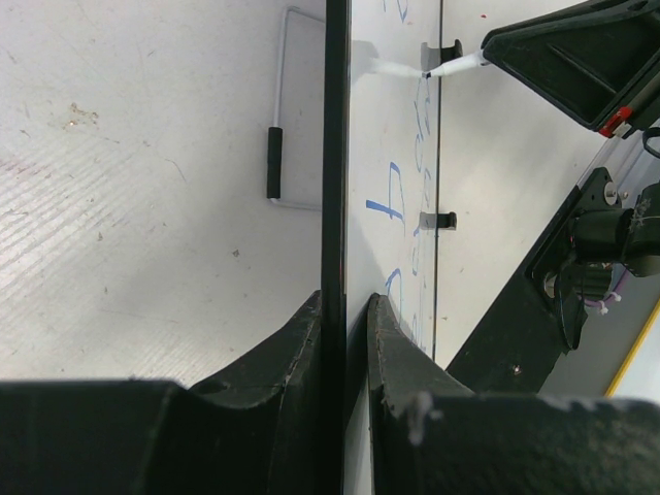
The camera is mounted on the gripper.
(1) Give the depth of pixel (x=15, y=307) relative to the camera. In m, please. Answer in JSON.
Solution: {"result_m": 0.268}
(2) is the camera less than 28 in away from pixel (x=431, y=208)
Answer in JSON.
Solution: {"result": true}
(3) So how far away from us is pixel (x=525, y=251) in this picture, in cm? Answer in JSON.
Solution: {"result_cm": 48.4}
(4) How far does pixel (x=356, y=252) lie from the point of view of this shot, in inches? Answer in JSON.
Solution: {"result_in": 4.9}
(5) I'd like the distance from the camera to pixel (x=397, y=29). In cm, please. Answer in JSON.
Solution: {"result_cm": 18.5}
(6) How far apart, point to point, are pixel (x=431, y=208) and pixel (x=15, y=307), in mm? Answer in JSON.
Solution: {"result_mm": 304}
